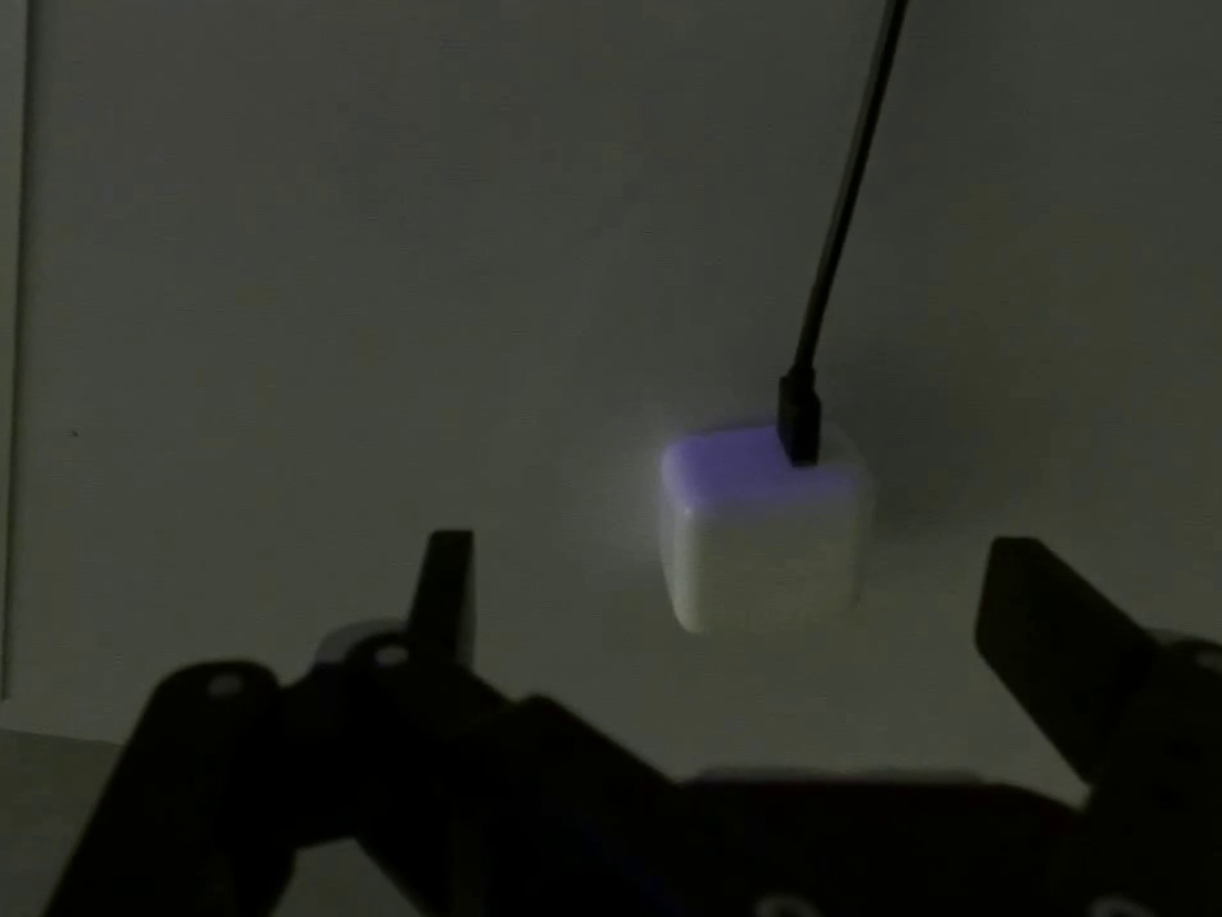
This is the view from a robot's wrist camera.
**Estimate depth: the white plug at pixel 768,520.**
210 millimeters

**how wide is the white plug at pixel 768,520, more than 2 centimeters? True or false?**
true

